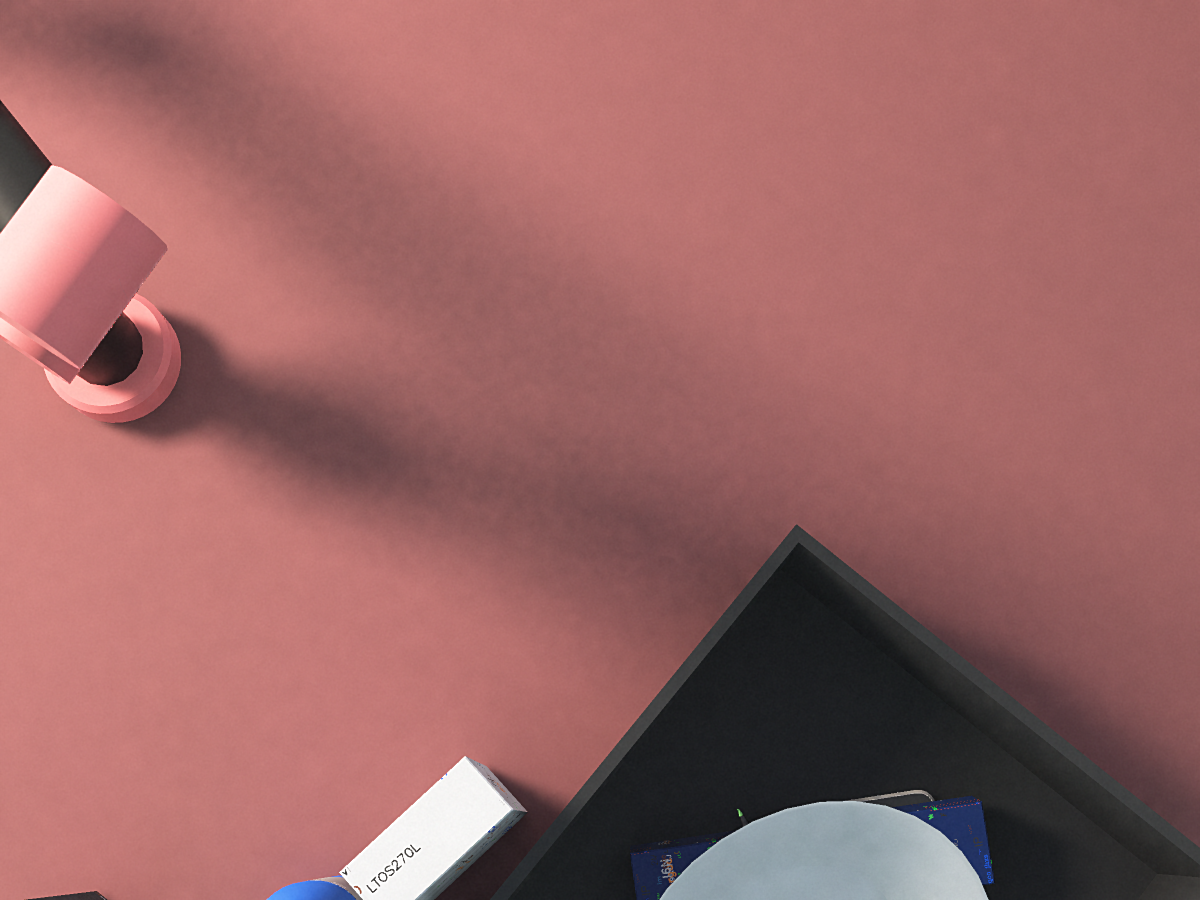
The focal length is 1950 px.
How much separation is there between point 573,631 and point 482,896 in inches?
6.56

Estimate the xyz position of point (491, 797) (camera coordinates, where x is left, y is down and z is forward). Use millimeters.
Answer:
(56, 179, 1001)

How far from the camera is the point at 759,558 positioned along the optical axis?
1196 millimetres

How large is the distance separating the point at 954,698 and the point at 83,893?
0.520 m

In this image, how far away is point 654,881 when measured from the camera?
43.99 inches

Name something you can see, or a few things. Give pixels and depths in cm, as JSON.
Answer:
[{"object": "box", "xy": [436, 837], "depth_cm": 99.7}]

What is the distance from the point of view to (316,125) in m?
1.252

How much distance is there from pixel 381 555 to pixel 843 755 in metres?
0.306

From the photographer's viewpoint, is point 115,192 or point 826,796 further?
point 115,192

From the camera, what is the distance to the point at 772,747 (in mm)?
1172

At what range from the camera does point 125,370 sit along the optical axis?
1174mm

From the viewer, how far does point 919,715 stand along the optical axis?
117.4 cm

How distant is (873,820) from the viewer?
1029 millimetres

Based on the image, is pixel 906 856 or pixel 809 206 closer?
pixel 906 856

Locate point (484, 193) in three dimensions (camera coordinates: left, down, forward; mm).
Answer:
(74, -164, 1242)

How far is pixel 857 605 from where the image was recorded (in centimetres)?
111.2

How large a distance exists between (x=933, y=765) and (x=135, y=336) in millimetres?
545

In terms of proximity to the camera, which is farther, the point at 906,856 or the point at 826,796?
the point at 826,796
